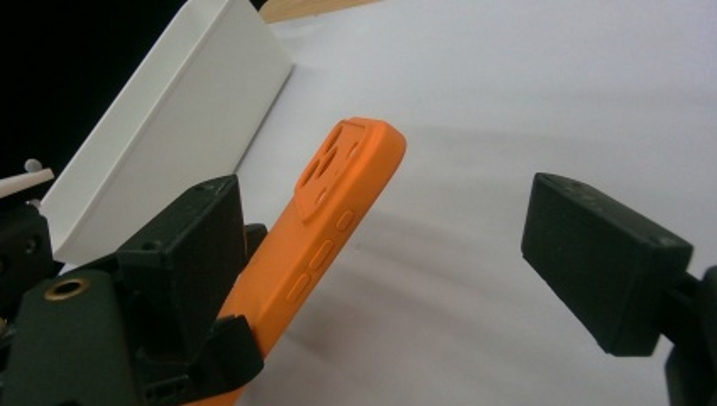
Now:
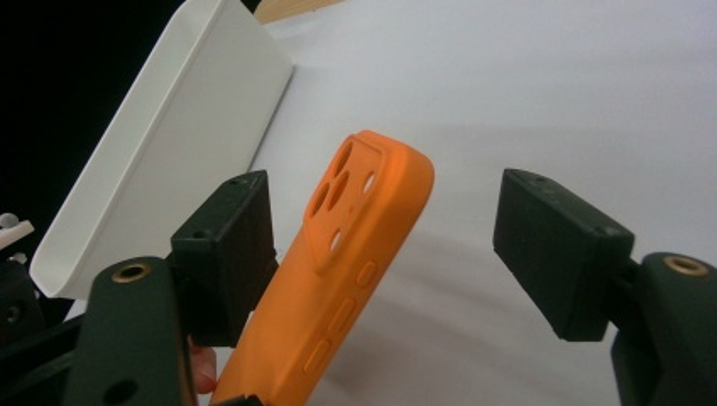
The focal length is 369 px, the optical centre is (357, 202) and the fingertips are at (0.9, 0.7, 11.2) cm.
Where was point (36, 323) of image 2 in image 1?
[45, 265]
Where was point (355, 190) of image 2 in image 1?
[341, 158]
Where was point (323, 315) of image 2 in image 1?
[306, 253]
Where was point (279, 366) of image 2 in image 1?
[265, 296]
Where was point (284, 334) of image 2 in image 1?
[269, 274]
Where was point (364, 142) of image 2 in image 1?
[352, 123]
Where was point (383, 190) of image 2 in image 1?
[363, 153]
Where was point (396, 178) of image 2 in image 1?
[375, 146]
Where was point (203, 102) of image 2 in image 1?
[205, 90]
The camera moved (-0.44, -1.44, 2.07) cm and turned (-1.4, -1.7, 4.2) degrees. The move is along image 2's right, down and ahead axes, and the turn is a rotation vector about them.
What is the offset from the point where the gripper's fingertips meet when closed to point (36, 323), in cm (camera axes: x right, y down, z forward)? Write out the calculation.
In image 1: (45, 265)
Lens distortion: small
Corrected for the turn = (45, 265) rotated by (1.4, 1.7, -4.2) degrees = (70, 276)
Shift in y = 276 − 323 = -47 px
Pixels from centre = 276 − 202 = 74 px
Depth = (focal length × move down − pixels from centre × move ahead) ÷ shift = (369 × (-1.44) − 74 × 2.07) ÷ (-47) = (-531.36 − 153.18) ÷ (-47) = -684.54 ÷ (-47) = 14.6 cm
Right of the camera ≈ -12.9 cm
Down from the camera ≈ 4.9 cm
Offset = (right, down, depth) − fingertips = (-12.9, 4.9, 14.6) − (0.9, 0.7, 11.2) = (-13.8, 4.2, 3.4) cm
Between the fingers? no
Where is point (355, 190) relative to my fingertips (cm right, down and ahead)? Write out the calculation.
In image 1: (341, 158)
Lens distortion: small
Corrected for the turn = (341, 158) rotated by (1.4, 1.7, -4.2) degrees = (348, 150)
Shift in y = 150 − 190 = -40 px
Pixels from centre = 150 − 202 = -52 px
Depth = (focal length × move down − pixels from centre × move ahead) ÷ shift = (369 × (-1.44) − (-52) × 2.07) ÷ (-40) = (-531.36 − (-107.64)) ÷ (-40) = -423.72 ÷ (-40) = 10.6 cm
Right of the camera = (x − centre x) × depth ÷ focal length = (355 − 357) × 10.6 ÷ 369 = -0.1 cm
Down from the camera = (y − centre y) × depth ÷ focal length = (190 − 202) × 10.6 ÷ 369 = -0.3 cm
Offset = (right, down, depth) − fingertips = (-0.1, -0.3, 10.6) − (0.9, 0.7, 11.2) = (-1.0, -1.0, -0.6) cm
Between the fingers? maybe
